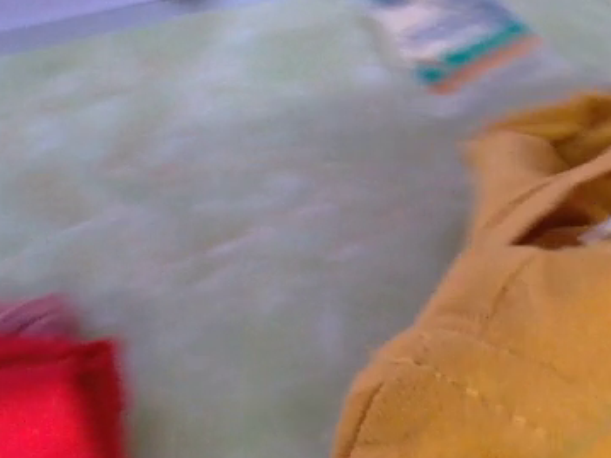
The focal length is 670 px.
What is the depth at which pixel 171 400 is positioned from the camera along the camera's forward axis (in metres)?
0.35

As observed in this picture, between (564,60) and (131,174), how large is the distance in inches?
11.27

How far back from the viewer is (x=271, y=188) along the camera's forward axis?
1.342ft

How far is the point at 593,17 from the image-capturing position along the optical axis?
451mm

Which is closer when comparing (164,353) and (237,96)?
(164,353)

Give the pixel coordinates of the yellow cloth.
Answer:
[540,406]

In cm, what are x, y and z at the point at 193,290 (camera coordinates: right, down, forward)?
(-6.3, 3.5, 38.1)

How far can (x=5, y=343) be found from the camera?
1.034ft

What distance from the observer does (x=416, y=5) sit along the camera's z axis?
454 mm

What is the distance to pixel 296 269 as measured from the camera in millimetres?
381

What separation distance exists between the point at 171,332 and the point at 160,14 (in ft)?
0.81

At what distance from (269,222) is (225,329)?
2.76 inches

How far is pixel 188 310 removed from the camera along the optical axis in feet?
1.23

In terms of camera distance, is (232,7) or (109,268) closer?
(109,268)

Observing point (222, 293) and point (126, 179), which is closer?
point (222, 293)

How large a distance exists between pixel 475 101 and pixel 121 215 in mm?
230

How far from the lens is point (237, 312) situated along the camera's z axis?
1.220 feet

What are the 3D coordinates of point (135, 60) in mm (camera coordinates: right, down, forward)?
(-114, -113, 470)
